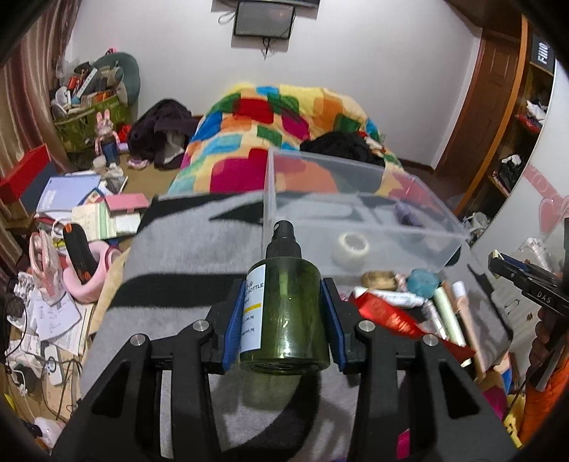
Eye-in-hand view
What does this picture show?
It shows a gripper holding a green bottle in front of a clear plastic bin on striped fabric in a cluttered room.
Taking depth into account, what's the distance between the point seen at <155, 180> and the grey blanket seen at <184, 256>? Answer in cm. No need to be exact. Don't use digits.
Sixty-nine centimetres.
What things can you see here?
A green bottle, gripper fingers, a clear bin, striped fabric, a colorful patchwork cover, assorted small items, papers, a wooden door and shelves.
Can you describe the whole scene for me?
A gripper with dark fingers holds a green bottle over a surface covered in grey and black striped fabric. A clear plastic bin and a jumble of small items sit on the fabric, with a colorful patchwork cover behind them. The room around it is cluttered, with papers and odds and ends on the left and a wooden door and shelves on the right.
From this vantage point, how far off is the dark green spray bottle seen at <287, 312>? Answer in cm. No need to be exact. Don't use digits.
Nine centimetres.
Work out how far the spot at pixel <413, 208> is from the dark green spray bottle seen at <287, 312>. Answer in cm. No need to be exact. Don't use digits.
Thirty-three centimetres.
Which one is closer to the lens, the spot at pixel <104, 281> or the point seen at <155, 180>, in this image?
The spot at pixel <104, 281>.
